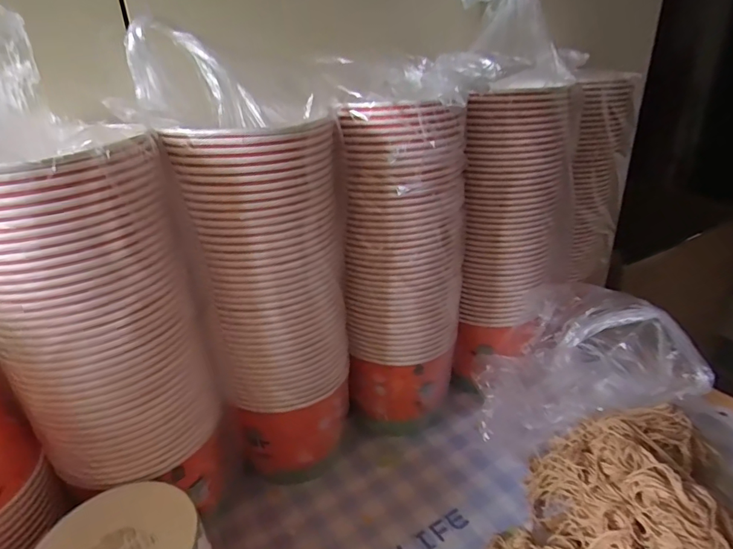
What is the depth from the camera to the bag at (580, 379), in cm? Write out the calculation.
Edges: (478, 427), (696, 348)
Actual size across the view ≈ 31.2 cm
Size in the image = √((696 − 478)² + (427 − 348)²) = 232 px
Focal length ≈ 470 px
Distance = focal length × actual size / size in the image = 470 × 31.2 / 232 = 63.2 cm
